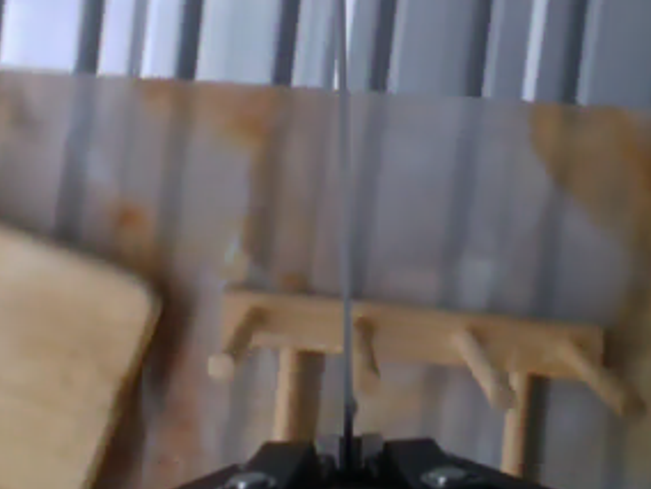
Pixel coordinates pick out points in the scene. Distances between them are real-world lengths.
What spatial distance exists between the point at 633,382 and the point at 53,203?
0.25 metres

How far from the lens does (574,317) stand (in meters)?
0.43

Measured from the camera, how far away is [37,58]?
0.42 m

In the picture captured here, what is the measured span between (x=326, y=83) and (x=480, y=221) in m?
0.09

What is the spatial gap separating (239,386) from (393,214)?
0.10 m

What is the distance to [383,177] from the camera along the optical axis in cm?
42.8

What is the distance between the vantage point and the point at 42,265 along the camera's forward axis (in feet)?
1.36

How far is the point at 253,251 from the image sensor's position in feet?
1.41

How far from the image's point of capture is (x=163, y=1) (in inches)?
16.66

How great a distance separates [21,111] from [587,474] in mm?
279

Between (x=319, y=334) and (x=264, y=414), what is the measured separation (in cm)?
4.4

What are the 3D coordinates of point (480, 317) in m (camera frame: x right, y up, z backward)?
(0.064, -0.030, -0.428)

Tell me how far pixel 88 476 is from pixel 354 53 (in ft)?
0.66

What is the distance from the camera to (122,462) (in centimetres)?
44.0

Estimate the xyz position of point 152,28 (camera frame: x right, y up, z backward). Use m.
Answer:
(-0.071, 0.089, -0.424)

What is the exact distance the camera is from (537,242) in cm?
43.0

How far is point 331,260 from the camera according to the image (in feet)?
1.42

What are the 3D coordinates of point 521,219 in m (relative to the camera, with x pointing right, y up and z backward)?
(0.082, 0.010, -0.429)
